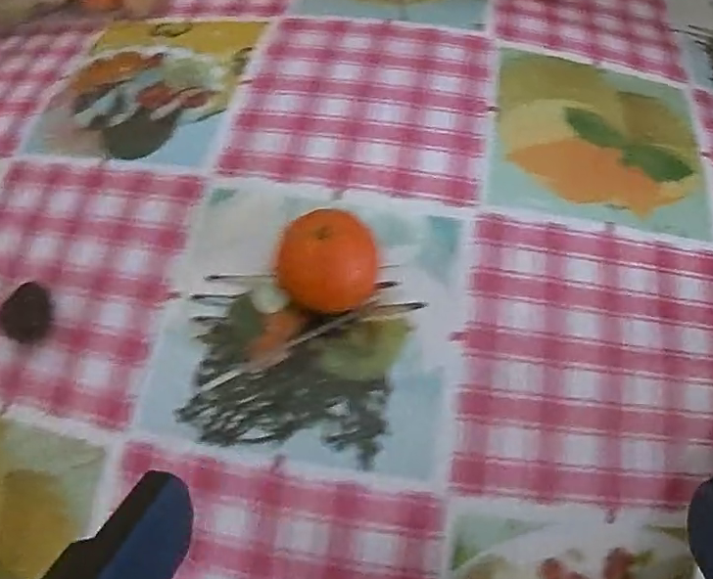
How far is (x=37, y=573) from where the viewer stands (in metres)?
0.191

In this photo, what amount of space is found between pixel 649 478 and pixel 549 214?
0.409ft

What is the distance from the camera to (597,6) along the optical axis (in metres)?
0.344

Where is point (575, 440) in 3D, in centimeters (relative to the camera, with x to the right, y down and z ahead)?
(8.2, 5.8, 21.2)

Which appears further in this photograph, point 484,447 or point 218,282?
point 218,282

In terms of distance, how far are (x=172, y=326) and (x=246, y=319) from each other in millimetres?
32

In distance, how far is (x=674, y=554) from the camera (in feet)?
0.616

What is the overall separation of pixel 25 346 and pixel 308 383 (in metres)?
0.130

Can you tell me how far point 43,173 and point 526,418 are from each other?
0.862 feet

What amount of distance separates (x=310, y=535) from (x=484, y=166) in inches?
7.04

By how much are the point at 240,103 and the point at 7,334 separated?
0.161 metres

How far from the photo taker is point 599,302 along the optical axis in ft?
0.786

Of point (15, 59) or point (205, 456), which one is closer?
point (205, 456)

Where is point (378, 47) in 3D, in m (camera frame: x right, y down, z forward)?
(0.010, -0.134, 0.314)

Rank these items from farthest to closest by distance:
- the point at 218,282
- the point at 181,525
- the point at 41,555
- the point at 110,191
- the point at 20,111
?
1. the point at 20,111
2. the point at 110,191
3. the point at 218,282
4. the point at 41,555
5. the point at 181,525

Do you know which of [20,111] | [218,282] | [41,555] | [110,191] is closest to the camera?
[41,555]

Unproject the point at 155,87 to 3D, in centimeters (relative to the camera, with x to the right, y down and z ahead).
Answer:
(-11.3, -11.0, 30.5)

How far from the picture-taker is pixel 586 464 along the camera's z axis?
0.207 metres

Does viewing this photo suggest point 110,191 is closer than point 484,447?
No

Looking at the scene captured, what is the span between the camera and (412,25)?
0.324m

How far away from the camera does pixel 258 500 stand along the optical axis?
0.207 meters

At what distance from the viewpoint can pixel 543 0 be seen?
1.131 ft

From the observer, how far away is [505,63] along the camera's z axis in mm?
307
